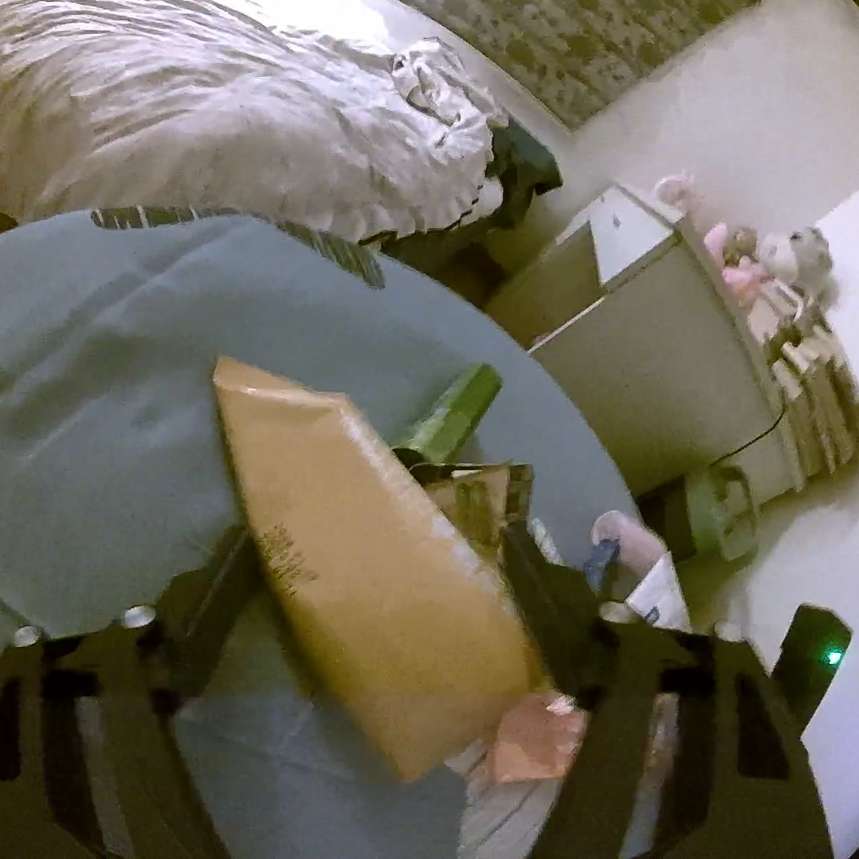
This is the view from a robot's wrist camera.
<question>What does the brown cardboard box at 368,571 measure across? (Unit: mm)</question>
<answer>50 millimeters</answer>
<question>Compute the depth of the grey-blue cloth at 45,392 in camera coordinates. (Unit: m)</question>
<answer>0.094 meters</answer>
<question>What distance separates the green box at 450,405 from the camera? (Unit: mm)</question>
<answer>177 millimeters</answer>
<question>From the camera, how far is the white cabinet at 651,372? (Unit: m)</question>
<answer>0.592 meters</answer>
